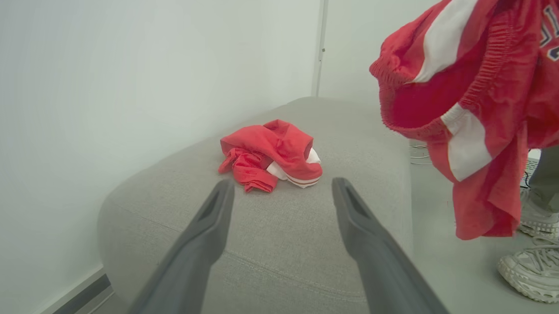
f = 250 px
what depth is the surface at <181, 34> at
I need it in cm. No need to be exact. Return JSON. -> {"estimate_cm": 70}
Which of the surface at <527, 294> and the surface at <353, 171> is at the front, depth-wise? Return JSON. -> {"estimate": "surface at <353, 171>"}
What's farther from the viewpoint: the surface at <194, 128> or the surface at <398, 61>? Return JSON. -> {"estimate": "surface at <194, 128>"}
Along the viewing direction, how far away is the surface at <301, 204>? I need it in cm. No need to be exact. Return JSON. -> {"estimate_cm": 39}
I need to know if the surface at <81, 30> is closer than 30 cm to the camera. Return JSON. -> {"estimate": false}
